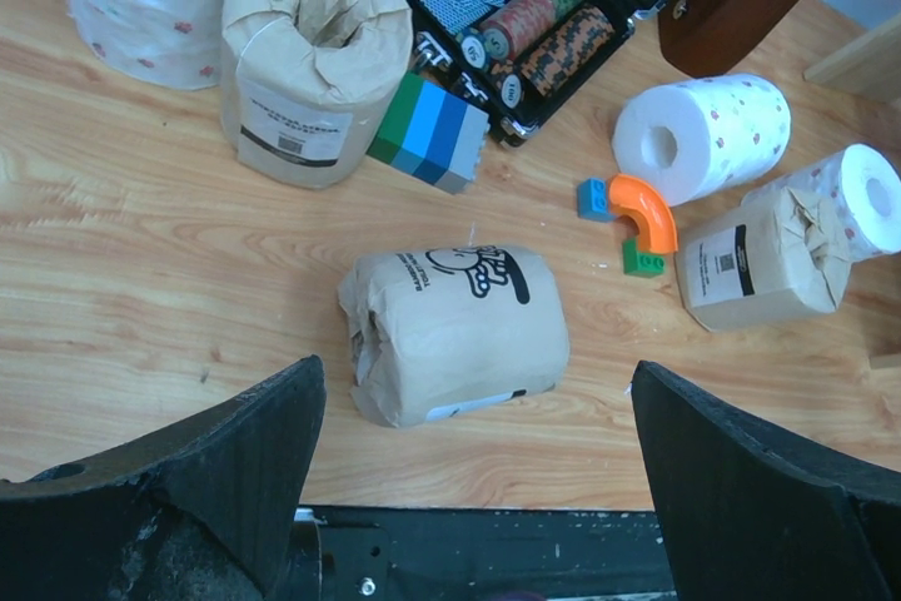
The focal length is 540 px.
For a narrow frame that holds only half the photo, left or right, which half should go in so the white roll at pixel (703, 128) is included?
right

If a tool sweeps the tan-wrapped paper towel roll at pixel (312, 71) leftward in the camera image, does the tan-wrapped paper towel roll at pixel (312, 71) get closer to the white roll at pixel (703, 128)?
no

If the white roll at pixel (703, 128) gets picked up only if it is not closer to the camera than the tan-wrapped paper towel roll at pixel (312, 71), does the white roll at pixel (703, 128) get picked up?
yes

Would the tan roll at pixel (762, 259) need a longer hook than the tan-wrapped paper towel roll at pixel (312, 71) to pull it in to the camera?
yes

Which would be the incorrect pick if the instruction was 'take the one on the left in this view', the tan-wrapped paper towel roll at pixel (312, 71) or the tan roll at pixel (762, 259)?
the tan roll

